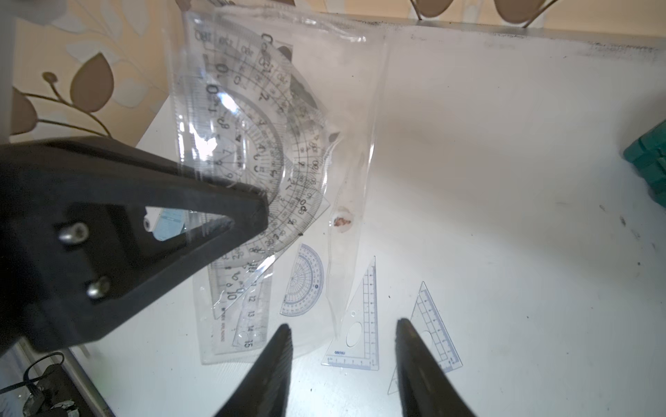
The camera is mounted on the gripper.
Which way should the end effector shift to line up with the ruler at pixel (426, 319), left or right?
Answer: Right, that's it.
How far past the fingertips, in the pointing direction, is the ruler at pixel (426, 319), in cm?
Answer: Roughly 11.9 cm.
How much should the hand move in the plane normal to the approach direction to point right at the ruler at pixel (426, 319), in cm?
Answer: The gripper should go 9.8 cm right and 13.6 cm down.
